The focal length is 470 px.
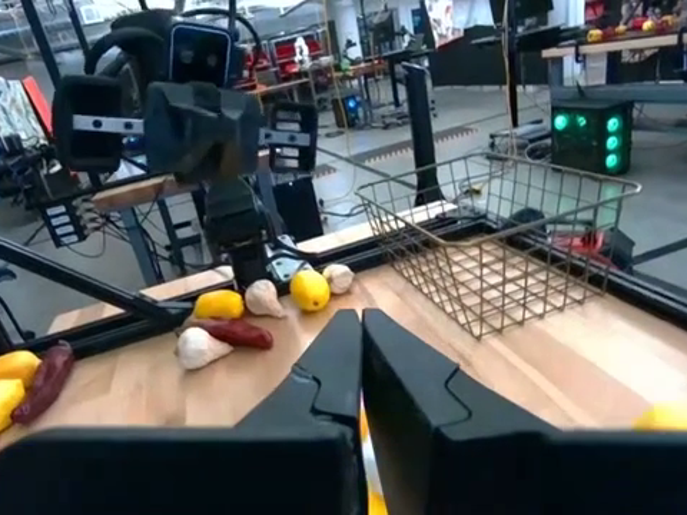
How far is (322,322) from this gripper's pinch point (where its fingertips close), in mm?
490

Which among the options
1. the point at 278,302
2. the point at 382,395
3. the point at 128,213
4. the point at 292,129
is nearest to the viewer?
the point at 382,395

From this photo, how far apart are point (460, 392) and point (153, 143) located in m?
0.30

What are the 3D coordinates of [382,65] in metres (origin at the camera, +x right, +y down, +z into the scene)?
(0.426, -2.139, 5.188)

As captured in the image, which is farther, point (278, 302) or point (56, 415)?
point (278, 302)

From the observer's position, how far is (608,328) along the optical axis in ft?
1.59

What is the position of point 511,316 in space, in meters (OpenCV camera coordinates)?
(0.186, 0.066, 0.532)

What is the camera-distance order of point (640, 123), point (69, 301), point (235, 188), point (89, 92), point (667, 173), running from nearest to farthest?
point (89, 92) → point (235, 188) → point (69, 301) → point (667, 173) → point (640, 123)

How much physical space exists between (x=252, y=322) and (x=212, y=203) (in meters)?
0.17

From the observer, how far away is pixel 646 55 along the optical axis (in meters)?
3.27

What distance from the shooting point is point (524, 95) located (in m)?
4.43

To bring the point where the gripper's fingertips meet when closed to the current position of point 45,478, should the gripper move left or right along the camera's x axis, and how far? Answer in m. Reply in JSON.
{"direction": "left", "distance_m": 0.025}

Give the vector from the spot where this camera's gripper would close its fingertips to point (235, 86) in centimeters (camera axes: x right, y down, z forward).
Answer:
(-9.2, -15.9, 26.5)

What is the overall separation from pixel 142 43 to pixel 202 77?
0.220 ft

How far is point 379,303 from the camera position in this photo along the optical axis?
61.3cm

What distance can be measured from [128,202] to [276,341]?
1.54 meters

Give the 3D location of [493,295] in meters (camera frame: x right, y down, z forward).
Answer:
(0.181, 0.046, 0.581)

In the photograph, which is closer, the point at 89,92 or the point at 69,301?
the point at 89,92

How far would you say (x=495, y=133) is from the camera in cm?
435.0

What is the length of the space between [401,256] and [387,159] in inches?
148.07

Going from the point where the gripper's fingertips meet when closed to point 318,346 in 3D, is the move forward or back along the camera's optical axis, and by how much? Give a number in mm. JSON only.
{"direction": "back", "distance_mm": 25}

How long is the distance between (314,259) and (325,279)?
0.10m

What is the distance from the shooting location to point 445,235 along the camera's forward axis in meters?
0.74

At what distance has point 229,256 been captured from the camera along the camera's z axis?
659mm

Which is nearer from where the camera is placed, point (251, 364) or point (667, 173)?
point (251, 364)

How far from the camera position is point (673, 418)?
1.055 feet

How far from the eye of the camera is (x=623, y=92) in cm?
330.3
